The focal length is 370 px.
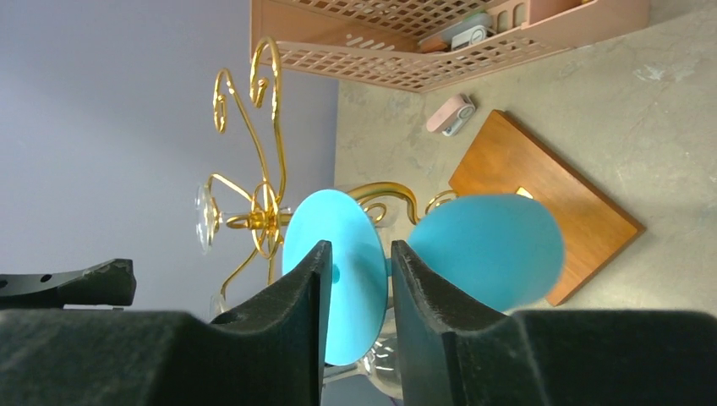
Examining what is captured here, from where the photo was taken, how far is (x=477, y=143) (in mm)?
477

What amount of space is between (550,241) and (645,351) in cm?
21.2

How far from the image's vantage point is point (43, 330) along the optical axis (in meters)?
0.03

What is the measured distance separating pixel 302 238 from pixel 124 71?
67.4cm

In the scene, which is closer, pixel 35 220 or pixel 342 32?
pixel 342 32

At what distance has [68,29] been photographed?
601mm

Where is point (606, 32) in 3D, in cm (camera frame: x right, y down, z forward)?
(23.0, -16.8, 34.5)

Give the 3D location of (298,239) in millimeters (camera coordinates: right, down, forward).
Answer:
(-32, 15, 177)

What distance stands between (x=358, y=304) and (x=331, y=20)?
1.517 ft

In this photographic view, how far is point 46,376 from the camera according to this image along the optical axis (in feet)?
0.10

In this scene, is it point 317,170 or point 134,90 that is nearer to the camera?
point 134,90

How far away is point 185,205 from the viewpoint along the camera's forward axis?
733 mm

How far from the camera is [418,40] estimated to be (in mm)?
565

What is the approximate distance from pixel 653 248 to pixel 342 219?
12.98 inches

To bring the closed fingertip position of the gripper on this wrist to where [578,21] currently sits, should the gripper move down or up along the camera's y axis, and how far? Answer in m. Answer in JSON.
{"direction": "up", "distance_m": 0.183}

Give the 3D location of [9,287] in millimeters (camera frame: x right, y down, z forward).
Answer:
(-284, 62, 290)

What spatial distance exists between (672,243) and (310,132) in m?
0.69

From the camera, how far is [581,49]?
382mm

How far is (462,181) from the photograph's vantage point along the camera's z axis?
1.647 feet

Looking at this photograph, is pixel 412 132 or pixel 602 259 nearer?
pixel 602 259

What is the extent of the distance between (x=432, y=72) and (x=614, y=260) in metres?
0.31

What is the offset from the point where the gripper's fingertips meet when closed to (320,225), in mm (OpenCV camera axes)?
(-19, -8, 15)

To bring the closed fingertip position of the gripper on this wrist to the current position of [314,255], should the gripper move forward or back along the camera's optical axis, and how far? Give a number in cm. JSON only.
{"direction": "back", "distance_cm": 2.8}

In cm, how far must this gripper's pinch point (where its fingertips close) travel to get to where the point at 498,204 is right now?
11.7

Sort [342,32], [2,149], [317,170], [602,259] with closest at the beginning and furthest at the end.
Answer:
[602,259]
[342,32]
[2,149]
[317,170]

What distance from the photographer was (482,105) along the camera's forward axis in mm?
494

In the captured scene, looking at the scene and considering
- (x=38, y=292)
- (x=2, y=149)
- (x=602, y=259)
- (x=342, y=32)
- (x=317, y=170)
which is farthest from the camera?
(x=317, y=170)
